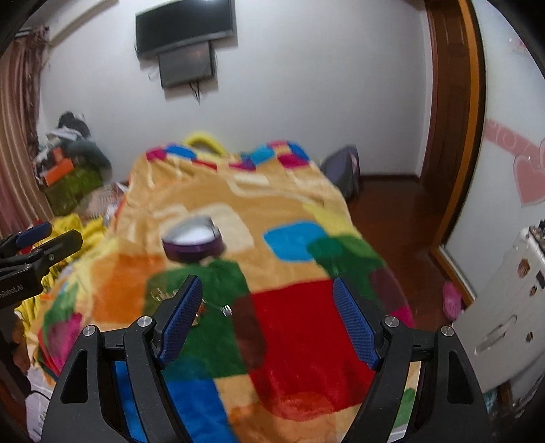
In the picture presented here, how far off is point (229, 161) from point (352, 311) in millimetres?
906

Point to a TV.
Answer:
(185, 25)

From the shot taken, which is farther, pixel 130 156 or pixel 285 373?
pixel 130 156

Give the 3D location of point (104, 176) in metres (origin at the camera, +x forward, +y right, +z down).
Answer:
(1.512, -1.519, -0.466)

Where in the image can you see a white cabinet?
(503, 306)

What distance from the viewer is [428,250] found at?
3.350ft

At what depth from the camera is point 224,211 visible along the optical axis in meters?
0.43

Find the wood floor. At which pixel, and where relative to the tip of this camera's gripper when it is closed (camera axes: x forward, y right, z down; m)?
(391, 211), offset (1.260, 0.950, -0.141)

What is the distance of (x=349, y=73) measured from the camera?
3.945 ft

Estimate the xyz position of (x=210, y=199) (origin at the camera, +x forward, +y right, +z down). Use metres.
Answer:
(0.456, -0.123, -0.058)

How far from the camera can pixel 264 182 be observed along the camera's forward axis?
72.1 cm

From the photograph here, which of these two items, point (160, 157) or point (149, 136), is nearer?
point (160, 157)

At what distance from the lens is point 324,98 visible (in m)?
1.34

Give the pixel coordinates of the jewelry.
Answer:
[196,320]

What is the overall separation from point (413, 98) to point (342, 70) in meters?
0.75

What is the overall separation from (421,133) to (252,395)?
7.501 feet

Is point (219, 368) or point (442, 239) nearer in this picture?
point (219, 368)

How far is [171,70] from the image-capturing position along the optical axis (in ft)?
3.46

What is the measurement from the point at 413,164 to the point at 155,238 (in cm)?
226.0

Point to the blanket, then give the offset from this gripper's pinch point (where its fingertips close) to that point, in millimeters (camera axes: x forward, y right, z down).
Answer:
[290,306], offset (100, 27, 57)

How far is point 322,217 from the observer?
0.39m

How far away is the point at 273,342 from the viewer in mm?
196
